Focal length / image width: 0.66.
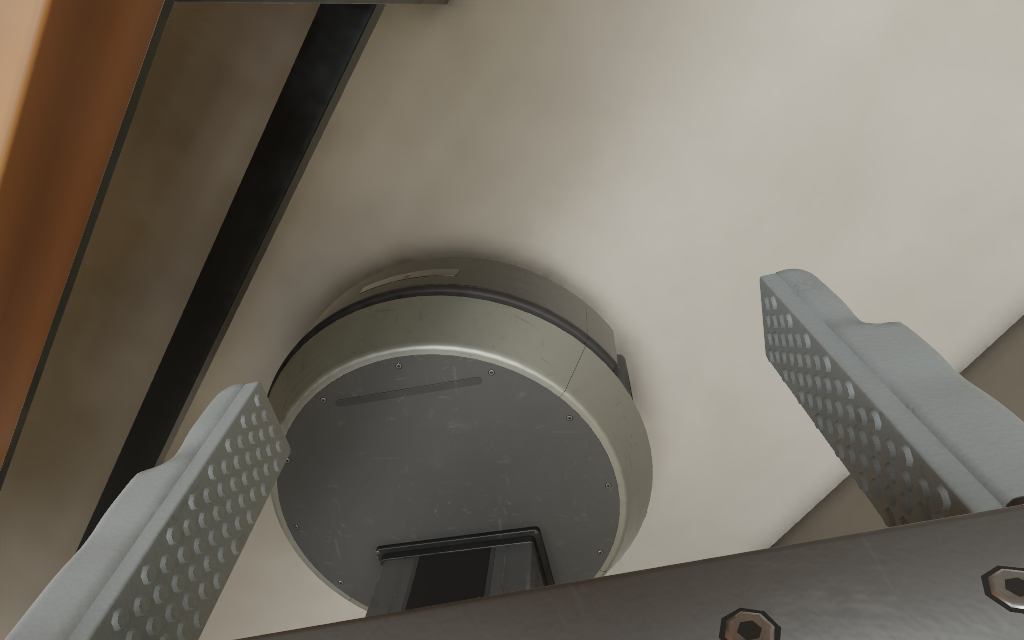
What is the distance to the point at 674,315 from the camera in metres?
1.04

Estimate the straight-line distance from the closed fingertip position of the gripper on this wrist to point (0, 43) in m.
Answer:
0.14

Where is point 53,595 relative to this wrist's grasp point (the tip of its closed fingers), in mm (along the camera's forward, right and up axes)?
(-53, -67, -30)

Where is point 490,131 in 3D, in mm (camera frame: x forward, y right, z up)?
(944, -30, 262)

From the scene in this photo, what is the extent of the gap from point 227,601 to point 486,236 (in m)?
0.95

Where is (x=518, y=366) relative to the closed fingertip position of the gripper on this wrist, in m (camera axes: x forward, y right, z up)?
(0.656, 0.008, -0.045)

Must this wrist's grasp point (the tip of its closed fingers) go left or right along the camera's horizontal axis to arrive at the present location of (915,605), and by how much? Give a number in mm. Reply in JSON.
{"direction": "right", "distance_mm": 32}

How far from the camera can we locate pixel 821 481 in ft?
3.75

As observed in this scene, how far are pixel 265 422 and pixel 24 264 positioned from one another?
116 millimetres

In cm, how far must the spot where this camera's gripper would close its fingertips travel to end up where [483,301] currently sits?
69.2

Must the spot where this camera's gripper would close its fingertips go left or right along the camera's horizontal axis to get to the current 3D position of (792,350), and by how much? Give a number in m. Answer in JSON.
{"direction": "right", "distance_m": 0.054}

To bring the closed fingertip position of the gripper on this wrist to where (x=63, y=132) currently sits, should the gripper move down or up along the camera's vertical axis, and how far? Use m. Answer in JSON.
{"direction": "up", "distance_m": 0.063}

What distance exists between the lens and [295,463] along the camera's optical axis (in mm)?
893

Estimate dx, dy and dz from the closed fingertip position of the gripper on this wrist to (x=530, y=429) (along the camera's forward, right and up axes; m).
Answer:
(0.690, 0.023, -0.125)

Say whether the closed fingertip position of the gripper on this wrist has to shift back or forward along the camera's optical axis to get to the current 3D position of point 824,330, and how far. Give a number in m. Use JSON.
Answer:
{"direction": "back", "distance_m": 0.035}

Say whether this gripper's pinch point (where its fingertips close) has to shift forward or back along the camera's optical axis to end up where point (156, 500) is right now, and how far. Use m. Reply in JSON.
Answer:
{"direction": "back", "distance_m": 0.036}

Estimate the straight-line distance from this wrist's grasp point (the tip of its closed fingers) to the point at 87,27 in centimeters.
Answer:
13.8

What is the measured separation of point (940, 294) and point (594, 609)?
1.12 meters

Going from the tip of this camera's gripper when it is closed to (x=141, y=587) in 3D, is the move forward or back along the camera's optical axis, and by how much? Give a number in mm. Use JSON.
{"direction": "back", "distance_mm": 50}

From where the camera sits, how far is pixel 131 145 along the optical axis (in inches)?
39.09
